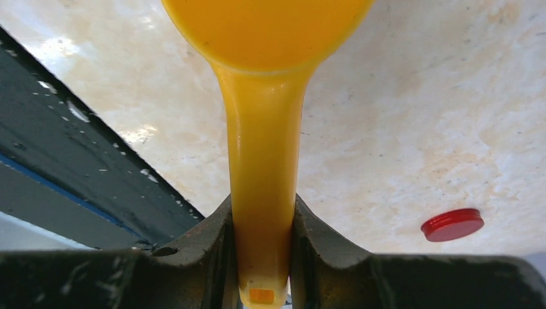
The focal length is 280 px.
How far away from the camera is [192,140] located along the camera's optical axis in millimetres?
172

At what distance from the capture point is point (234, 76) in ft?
0.236

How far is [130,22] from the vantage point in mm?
113

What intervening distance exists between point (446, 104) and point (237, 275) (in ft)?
0.512

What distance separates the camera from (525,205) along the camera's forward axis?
1.025ft

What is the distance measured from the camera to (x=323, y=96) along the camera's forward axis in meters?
0.155

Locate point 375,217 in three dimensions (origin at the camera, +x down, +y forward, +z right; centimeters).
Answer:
(6.5, 29.6, 10.9)

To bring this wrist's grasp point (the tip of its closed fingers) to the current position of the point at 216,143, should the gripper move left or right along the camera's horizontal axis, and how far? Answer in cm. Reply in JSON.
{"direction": "left", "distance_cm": 3.2}

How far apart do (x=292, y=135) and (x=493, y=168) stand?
241mm

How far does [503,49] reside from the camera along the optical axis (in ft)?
0.465

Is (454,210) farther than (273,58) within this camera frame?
Yes

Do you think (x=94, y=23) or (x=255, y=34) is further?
(x=94, y=23)

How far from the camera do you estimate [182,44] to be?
0.123 meters

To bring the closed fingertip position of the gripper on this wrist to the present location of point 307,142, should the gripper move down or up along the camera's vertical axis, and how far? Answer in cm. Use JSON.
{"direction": "up", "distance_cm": 3.0}

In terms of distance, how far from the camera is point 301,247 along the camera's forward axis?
0.082m

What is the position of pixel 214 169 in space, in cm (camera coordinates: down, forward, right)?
(0.9, 19.9, -4.2)

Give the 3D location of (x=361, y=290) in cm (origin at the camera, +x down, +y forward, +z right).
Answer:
(2.0, 4.2, 1.3)

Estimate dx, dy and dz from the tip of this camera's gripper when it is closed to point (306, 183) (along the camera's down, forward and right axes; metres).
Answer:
(0.002, 0.077, 0.031)

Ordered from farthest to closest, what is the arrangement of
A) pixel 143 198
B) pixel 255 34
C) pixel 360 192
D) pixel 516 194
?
pixel 516 194 > pixel 360 192 > pixel 143 198 > pixel 255 34

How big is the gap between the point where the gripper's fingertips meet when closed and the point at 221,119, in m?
0.051

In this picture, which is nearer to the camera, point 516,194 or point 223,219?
point 223,219

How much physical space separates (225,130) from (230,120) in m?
0.089

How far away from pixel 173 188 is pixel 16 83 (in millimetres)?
112

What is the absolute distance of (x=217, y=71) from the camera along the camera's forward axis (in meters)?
0.074

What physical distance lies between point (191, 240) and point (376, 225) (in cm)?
27.6

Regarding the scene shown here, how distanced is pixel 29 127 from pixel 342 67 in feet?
0.558

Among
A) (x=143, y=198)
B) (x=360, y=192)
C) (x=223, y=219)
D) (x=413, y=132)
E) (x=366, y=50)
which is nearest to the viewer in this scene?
(x=223, y=219)
